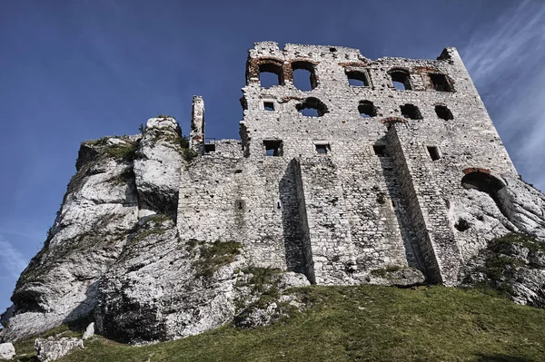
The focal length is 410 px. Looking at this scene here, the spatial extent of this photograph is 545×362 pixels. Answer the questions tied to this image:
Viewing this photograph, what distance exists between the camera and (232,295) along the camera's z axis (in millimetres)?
15508

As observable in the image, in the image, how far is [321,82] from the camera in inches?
1010

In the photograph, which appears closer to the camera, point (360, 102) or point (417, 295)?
point (417, 295)

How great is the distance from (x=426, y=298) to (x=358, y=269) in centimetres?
294

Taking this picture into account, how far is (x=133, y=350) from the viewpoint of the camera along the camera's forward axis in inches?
535

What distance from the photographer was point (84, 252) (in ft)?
61.9

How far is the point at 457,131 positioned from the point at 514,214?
19.8ft

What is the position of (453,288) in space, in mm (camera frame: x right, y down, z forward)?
(7130, 4253, 16109)

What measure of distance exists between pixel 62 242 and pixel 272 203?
10.2 metres

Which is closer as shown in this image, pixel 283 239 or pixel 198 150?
pixel 283 239

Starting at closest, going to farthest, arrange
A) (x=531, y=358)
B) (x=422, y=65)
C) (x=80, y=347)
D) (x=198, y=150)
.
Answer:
(x=531, y=358) < (x=80, y=347) < (x=198, y=150) < (x=422, y=65)

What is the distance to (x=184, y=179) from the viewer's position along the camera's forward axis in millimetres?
19812

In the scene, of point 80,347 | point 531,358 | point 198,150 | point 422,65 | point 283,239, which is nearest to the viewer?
point 531,358

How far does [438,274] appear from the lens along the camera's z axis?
1698 cm

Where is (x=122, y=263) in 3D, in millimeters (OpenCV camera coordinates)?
(-6069, 3337, 16531)

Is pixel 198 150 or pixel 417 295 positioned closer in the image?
pixel 417 295

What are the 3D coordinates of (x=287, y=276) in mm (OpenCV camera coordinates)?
(597, 3800, 16312)

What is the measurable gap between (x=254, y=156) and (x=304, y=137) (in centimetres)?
319

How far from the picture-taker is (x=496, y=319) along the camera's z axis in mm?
13664

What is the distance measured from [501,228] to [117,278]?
57.1 ft

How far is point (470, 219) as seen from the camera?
1953cm

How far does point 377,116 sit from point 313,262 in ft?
37.0

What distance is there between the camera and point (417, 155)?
2059 centimetres
